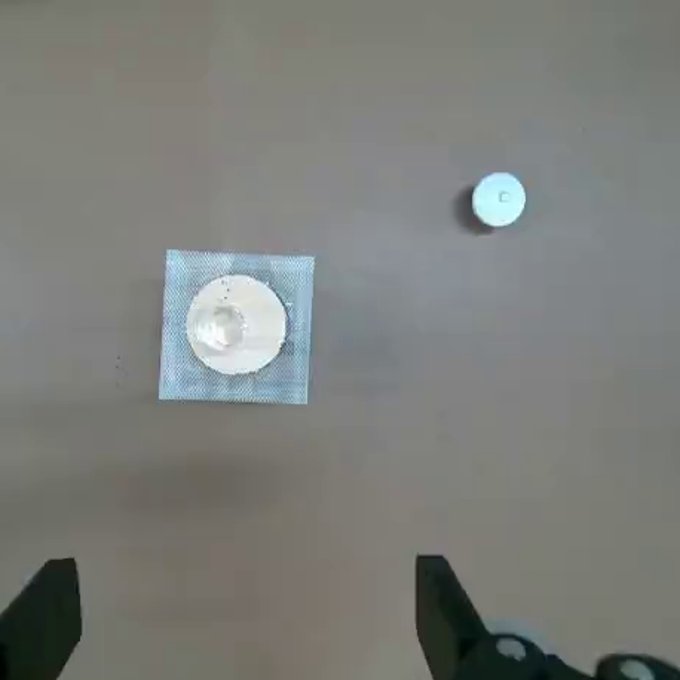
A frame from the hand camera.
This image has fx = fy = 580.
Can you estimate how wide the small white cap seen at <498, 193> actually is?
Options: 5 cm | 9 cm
5 cm
